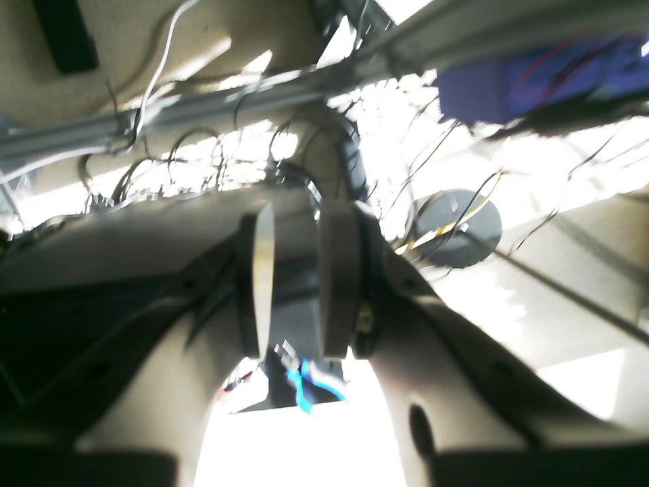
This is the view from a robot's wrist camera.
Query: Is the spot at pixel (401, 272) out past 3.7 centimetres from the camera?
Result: Yes
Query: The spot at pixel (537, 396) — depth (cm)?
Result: 5.7 centimetres
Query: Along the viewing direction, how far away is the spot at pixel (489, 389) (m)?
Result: 0.057 metres
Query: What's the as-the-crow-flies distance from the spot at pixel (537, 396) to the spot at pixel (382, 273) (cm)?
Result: 3.9 centimetres
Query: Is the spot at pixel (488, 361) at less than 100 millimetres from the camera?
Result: Yes
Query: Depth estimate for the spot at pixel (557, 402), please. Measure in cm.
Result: 5.6 centimetres
